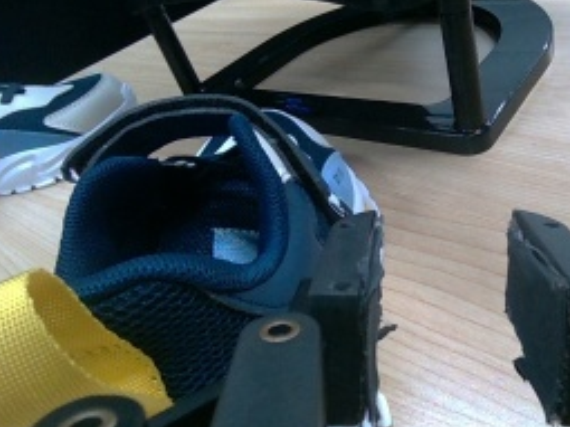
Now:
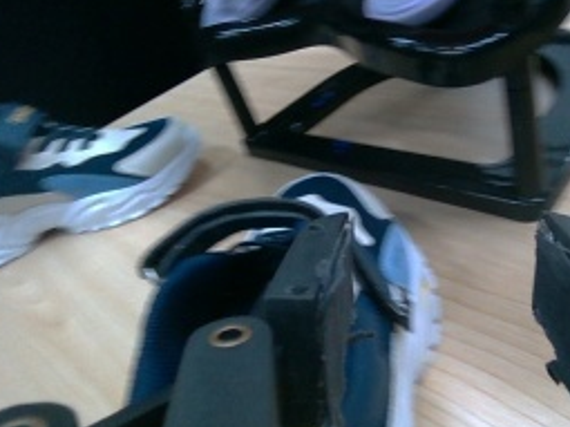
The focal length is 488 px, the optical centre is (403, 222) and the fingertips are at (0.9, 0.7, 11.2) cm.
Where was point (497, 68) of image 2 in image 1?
out of view
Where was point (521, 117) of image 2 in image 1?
[458, 43]
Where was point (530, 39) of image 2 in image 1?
out of view
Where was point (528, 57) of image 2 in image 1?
out of view
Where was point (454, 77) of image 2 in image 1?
[394, 1]
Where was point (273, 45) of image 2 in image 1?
out of view
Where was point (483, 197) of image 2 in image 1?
[426, 134]
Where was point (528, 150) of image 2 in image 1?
[466, 82]
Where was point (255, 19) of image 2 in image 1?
out of view
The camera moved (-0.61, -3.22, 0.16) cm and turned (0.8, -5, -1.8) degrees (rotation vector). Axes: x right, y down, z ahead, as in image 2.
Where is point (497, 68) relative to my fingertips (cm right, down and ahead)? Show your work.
Match in image 1: out of view, so can't triangulate
Depth by eye ≈ 21.3 cm
Right of the camera = (x − centre x) × depth / focal length = (497 − 403) × 21.3 / 488 = 4.1 cm
Down from the camera = (y − centre y) × depth / focal length = (68 − 222) × 21.3 / 488 = -6.7 cm
From the fingertips = (right, down, depth) − fingertips = (4.1, -6.7, 21.3) − (0.9, 0.7, 11.2) = (3.2, -7.4, 10.1) cm
Would closing now pinch that exact spot? no
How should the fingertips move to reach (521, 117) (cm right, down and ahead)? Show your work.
Match in image 1: (458, 43)
Lens distortion: small
Corrected for the turn = (458, 43) rotated by (-0.8, 5, 1.8) degrees = (507, 51)
Disparity in y = 51 − 117 = -66 px
Pixels from centre = 51 − 222 = -171 px
Depth = (focal length × move down − pixels from centre × move ahead) / disparity = (488 × (-3.22) − (-171) × 0.16) / (-66) = (-1571.36 − (-27.36)) / (-66) = -1544 / (-66) = 23.4 cm
Right of the camera = (x − centre x) × depth / focal length = (521 − 403) × 23.4 / 488 = 5.7 cm
Down from the camera = (y − centre y) × depth / focal length = (117 − 222) × 23.4 / 488 = -5.0 cm
From the fingertips = (right, down, depth) − fingertips = (5.7, -5.0, 23.4) − (0.9, 0.7, 11.2) = (4.8, -5.7, 12.2) cm
Would closing now pinch that exact spot? no
